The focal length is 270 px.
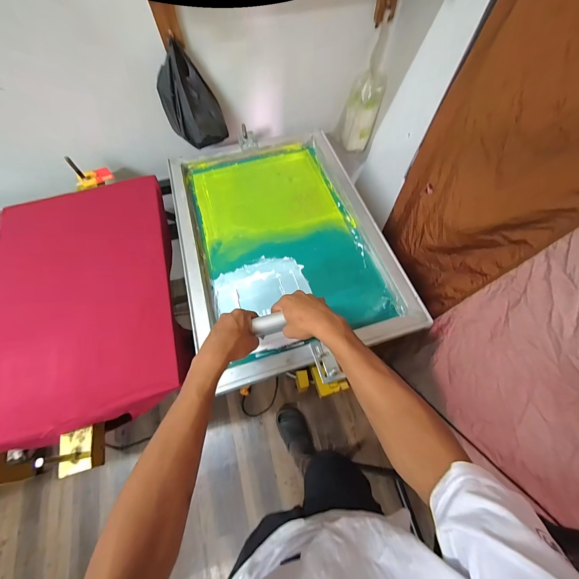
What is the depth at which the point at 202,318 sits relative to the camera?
0.547 meters

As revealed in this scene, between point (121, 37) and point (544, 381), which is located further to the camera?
point (121, 37)

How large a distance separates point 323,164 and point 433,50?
0.349 meters

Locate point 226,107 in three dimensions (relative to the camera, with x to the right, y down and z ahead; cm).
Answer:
(-18.5, -53.0, 78.3)

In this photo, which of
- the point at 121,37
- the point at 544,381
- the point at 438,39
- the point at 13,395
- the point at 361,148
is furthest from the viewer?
the point at 121,37

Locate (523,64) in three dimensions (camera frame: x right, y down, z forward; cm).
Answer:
(32.0, -30.8, 36.7)

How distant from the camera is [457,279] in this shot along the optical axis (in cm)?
61.8

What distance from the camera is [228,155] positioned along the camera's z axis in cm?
78.5

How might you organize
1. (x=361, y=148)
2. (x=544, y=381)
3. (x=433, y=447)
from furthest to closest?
(x=361, y=148)
(x=544, y=381)
(x=433, y=447)

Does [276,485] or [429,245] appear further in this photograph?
[276,485]

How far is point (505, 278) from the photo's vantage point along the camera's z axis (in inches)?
19.11

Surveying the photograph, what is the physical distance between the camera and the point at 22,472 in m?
1.161

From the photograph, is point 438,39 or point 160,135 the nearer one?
point 438,39

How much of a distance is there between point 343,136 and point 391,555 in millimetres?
1068

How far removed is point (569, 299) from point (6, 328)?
103.2 cm

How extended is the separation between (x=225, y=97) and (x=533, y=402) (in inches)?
39.34

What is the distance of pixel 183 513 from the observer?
0.904 ft

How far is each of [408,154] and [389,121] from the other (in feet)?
0.516

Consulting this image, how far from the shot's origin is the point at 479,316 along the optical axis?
539 mm

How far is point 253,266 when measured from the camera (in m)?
0.631

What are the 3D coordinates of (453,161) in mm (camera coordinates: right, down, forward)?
(315, -245, 515)

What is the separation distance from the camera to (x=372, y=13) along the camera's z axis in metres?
0.733

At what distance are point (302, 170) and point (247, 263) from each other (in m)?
0.344
